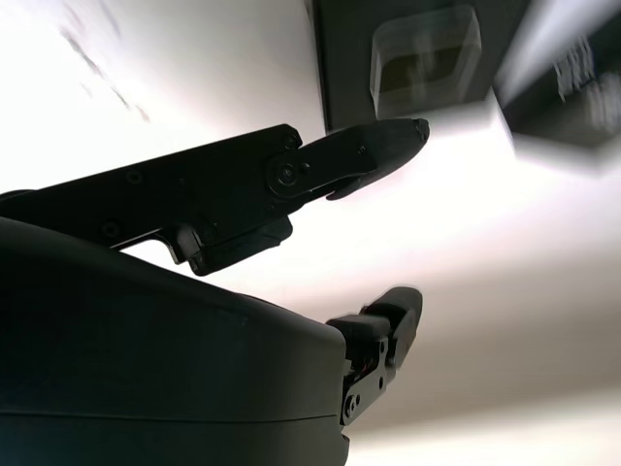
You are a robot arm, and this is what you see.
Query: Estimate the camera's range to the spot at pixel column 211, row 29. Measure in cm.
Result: 16.7 cm
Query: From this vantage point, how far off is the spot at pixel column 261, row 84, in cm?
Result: 19.5 cm
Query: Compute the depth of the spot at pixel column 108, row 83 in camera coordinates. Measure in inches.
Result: 7.3 in
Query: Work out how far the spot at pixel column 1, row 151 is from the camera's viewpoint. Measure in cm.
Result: 22.1 cm
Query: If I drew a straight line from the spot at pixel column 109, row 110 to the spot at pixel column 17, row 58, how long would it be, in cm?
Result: 4.1 cm
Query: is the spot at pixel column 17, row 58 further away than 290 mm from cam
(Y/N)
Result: N
